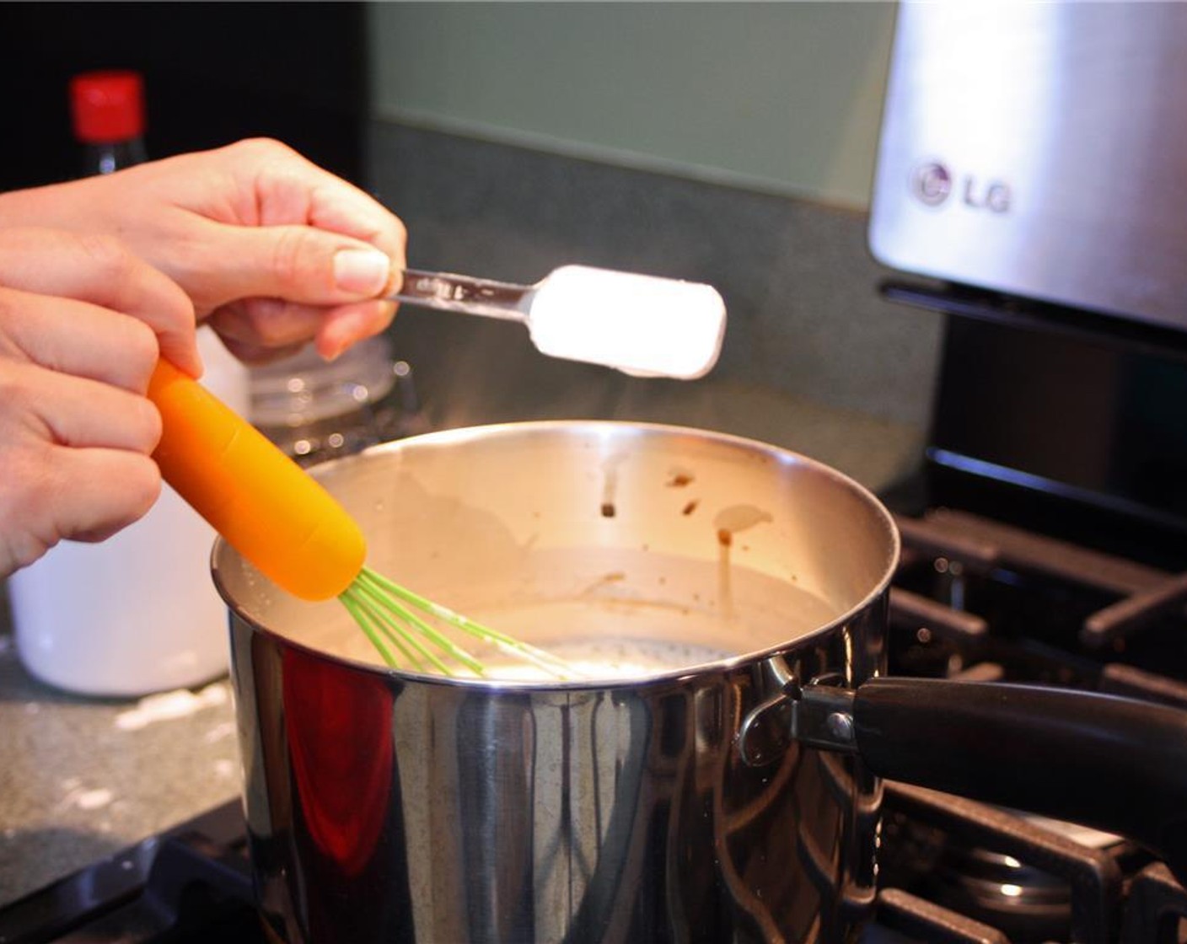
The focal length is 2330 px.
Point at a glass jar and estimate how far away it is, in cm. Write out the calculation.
Position in the image: (335, 401)
Edge pixels: (250, 410), (416, 394)
Size in pixels = √((416 - 250)² + (410 - 394)²) = 167 px
Actual size ≈ 7.4 cm
Distance from the camera = focal length · actual size / size in pixels = 2330 · 7.4 / 167 = 103.2 cm
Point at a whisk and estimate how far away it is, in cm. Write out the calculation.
Position in the image: (305, 531)
Edge pixels: (148, 395), (569, 677)
Size in pixels = √((569 - 148)² + (677 - 395)²) = 507 px
Actual size ≈ 14.6 cm
Distance from the camera = focal length · actual size / size in pixels = 2330 · 14.6 / 507 = 67.1 cm
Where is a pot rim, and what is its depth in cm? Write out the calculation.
Position in the image: (585, 685)
Edge pixels: (215, 581), (899, 543)
Size in pixels = √((899 - 215)² + (581 - 543)²) = 685 px
Actual size ≈ 19.2 cm
Distance from the camera = focal length · actual size / size in pixels = 2330 · 19.2 / 685 = 65.3 cm
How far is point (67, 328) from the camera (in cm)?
66.1
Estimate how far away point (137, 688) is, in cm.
88.3
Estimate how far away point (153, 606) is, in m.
0.88
